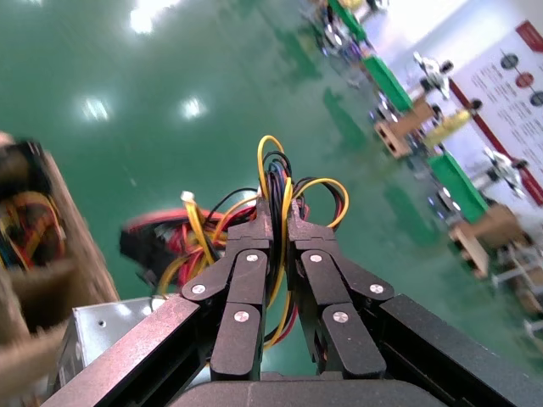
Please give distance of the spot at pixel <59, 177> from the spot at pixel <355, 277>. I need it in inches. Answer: 20.1
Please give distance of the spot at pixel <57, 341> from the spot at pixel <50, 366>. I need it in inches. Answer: 2.8
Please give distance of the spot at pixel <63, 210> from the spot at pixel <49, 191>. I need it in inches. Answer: 1.6
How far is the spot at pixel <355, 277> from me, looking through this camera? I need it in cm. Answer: 10.6
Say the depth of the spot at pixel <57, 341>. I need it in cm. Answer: 39.0
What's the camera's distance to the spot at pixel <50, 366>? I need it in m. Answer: 0.431
